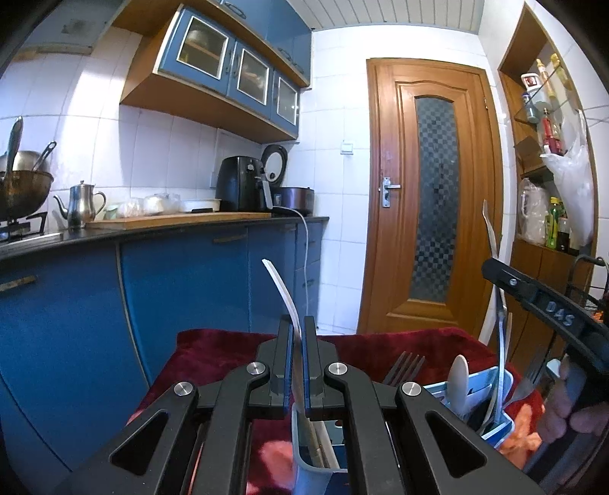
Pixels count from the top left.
Tell me how far into the scene the surface at (x=110, y=209) sits, measured from the camera. Measure in centimetres.
64.3 centimetres or so.
Distance between the surface at (x=113, y=235) and the surface at (x=221, y=420) please
Measure in centimetres.
My estimate is 47.0 centimetres.
How far back from the lens is the surface at (x=221, y=420) in centimetres?
Its depth is about 5.2 centimetres.
From where this photo was taken, how far away is the surface at (x=418, y=347) in centimetres?
Somewhere near 37.4 centimetres.
For the surface at (x=392, y=316) and the surface at (x=113, y=235), whose distance to the camera is larger?
The surface at (x=392, y=316) is deeper.
Give me the depth of the surface at (x=180, y=168). Measure in centimetres.
About 101.0 centimetres from the camera.
Roughly how far is the surface at (x=392, y=316) from the surface at (x=258, y=166) in the actual scene in centimetres?
roughly 117.1 centimetres
Estimate depth: the surface at (x=258, y=166). Measure in centimetres.
I'd say 108.2 centimetres.
